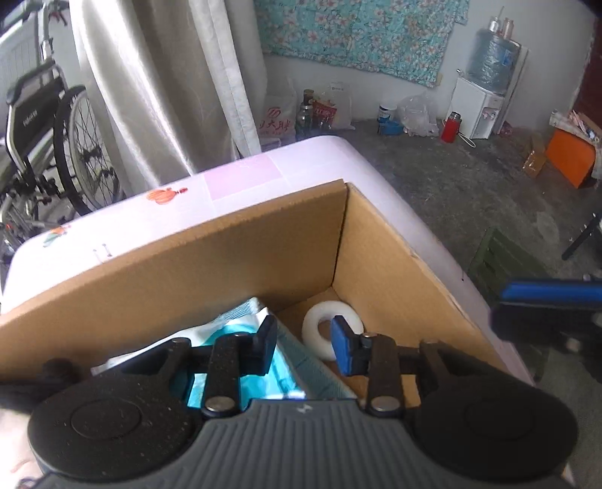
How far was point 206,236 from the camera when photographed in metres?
0.15

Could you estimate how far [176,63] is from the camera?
20.75 inches

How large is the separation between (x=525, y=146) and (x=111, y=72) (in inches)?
98.42

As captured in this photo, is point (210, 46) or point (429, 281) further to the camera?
point (210, 46)

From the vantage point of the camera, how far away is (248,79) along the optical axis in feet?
2.08

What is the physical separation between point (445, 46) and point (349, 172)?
1531 millimetres

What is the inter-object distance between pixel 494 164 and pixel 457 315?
170.8 cm

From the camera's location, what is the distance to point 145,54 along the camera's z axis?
1.426ft

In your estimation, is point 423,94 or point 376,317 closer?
point 376,317

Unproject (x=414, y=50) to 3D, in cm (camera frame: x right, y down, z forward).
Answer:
(62.1, -113.3, 117.2)

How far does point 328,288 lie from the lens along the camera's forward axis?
25.1 centimetres

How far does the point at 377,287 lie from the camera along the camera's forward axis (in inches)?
7.30

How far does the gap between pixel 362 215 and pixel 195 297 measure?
12.1 cm

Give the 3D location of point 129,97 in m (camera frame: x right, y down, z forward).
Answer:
(-0.436, -0.391, 0.522)

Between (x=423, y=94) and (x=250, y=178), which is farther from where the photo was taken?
(x=423, y=94)

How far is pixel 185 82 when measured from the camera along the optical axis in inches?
22.78

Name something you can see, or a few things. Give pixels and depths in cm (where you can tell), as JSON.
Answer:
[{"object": "white foam ring", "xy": [323, 334]}, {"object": "open cardboard box", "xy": [376, 240], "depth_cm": 16.9}]

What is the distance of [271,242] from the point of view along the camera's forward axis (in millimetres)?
174
